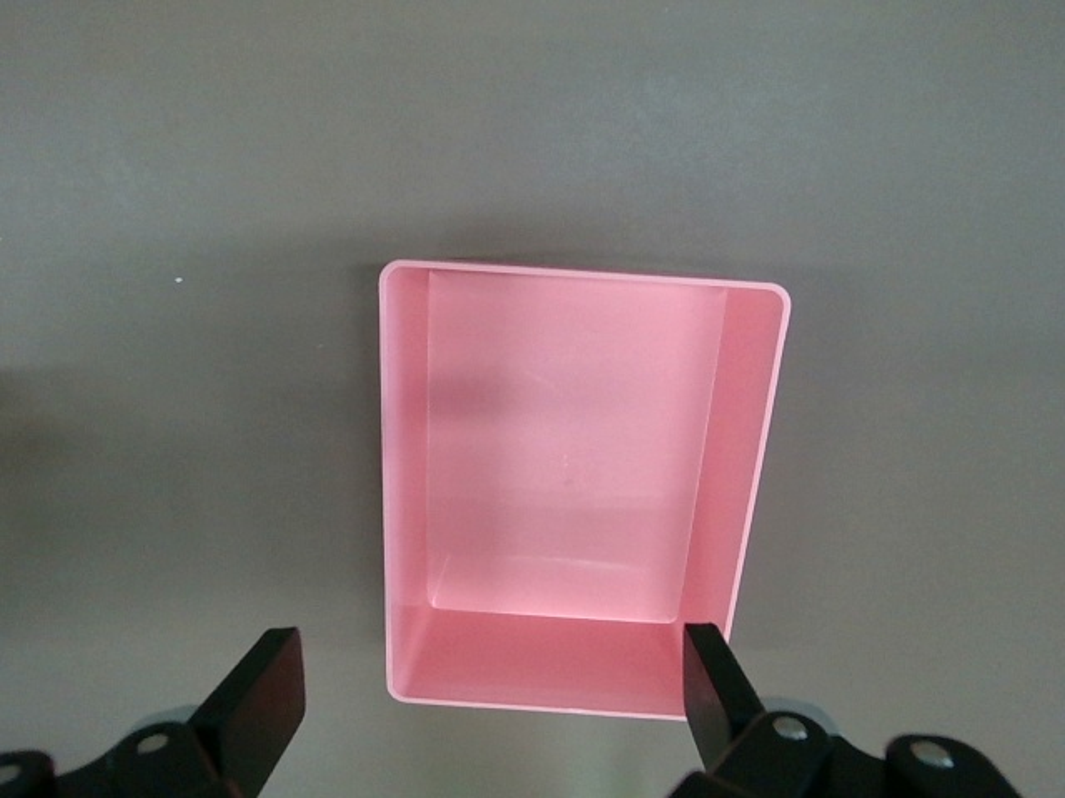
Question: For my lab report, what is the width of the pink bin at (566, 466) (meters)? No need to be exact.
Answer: 0.24 meters

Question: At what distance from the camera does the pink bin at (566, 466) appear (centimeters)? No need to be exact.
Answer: 52 centimeters

